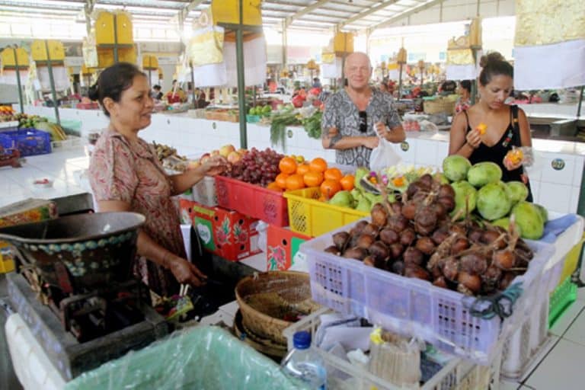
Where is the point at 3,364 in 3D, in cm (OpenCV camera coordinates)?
(-120, 70, 181)

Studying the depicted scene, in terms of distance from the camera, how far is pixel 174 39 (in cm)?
2281

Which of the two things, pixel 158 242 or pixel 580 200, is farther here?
pixel 580 200

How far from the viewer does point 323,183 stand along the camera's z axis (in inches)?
106

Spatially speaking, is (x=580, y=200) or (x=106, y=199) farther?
(x=580, y=200)

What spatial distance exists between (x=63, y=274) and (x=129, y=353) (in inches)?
10.4

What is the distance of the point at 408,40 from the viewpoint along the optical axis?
990 inches

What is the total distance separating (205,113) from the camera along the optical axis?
7.41 meters

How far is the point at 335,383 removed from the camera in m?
1.17

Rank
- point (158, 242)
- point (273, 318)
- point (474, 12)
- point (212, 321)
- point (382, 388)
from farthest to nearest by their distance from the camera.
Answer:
point (474, 12) → point (158, 242) → point (212, 321) → point (273, 318) → point (382, 388)

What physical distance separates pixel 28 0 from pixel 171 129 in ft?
36.9

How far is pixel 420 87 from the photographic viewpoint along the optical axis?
14727 millimetres

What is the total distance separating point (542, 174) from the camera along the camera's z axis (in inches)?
157

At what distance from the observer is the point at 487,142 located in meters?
2.48

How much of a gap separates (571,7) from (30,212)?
2785mm

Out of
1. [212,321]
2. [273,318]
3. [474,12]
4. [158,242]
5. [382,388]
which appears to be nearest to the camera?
[382,388]

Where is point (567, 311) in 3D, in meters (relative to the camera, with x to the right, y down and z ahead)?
(1.29, 0.55, 2.06)

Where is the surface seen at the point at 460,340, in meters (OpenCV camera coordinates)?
(0.40, 0.35, 1.04)

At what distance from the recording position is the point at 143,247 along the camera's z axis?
1896mm

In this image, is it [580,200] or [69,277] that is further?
[580,200]

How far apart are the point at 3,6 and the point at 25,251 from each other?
62.1 ft

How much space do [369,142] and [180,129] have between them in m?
5.77

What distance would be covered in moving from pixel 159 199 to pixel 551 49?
2.08 meters
